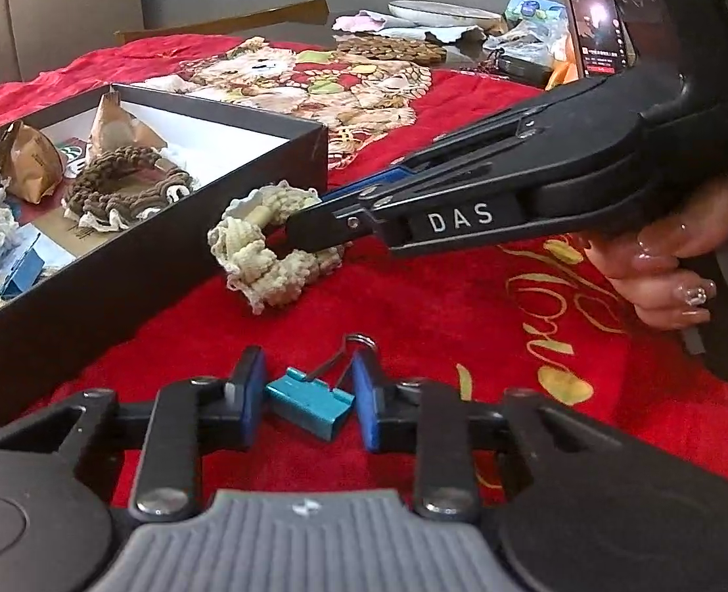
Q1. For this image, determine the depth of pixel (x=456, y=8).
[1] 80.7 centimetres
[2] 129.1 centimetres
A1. [1] 80.7 centimetres

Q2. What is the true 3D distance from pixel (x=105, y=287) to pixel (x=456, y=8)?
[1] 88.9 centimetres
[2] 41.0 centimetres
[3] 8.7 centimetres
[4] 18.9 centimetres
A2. [1] 88.9 centimetres

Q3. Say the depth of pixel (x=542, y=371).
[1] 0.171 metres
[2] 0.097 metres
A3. [1] 0.171 metres

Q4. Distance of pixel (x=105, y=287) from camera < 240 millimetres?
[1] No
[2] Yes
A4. [2] Yes

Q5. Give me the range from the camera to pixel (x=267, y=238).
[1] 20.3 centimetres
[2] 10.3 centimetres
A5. [1] 20.3 centimetres

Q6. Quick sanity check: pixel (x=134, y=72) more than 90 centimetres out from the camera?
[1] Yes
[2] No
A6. [2] No

